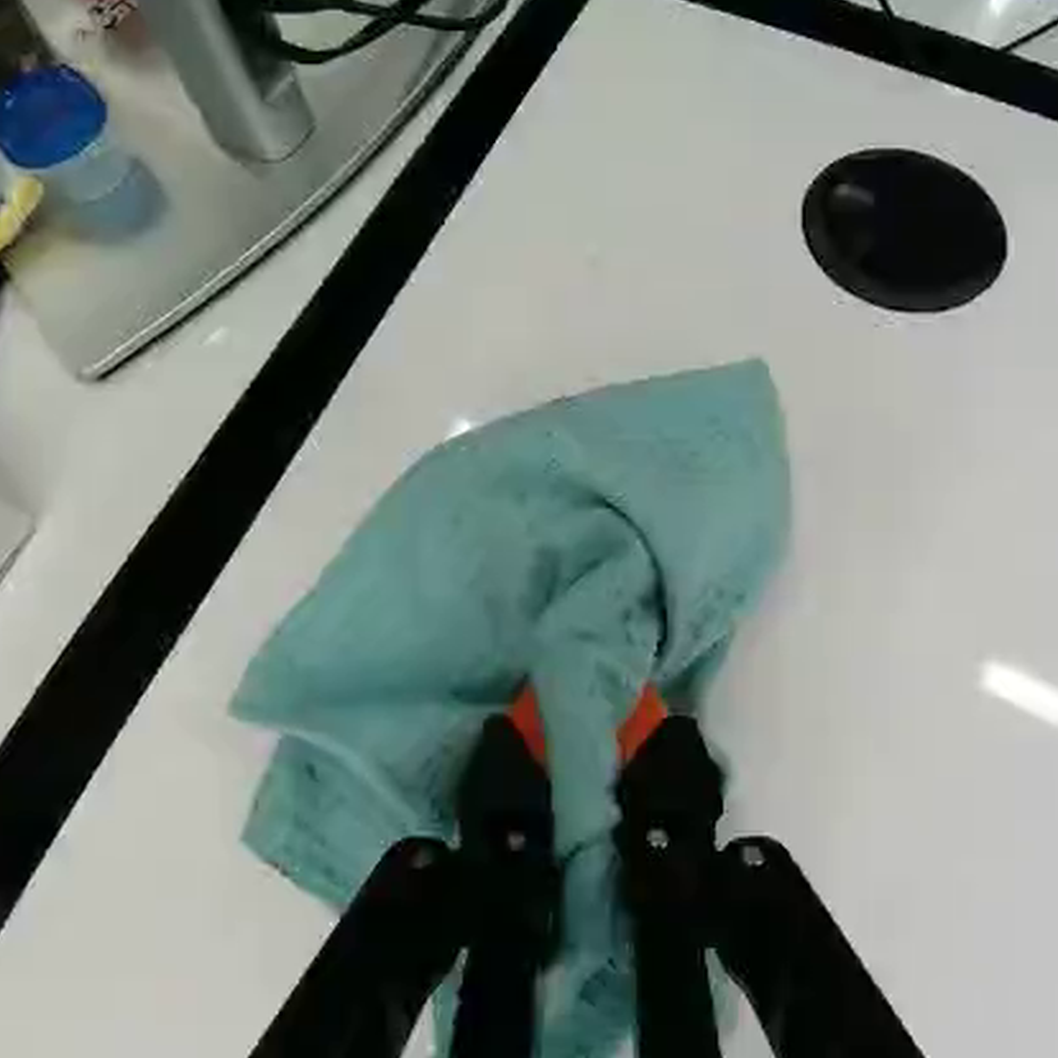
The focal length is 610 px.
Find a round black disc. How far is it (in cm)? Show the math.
Location: (903, 228)
Edges: (803, 230), (1003, 230)
Size in the image = 1003 - 803 = 200 px
True size ≈ 8.8 cm
Distance from the camera = focal length · true size / size in the image = 610 · 8.8 / 200 = 26.8 cm
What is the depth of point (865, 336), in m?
0.25
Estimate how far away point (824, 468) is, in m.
0.24
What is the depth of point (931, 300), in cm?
25.5
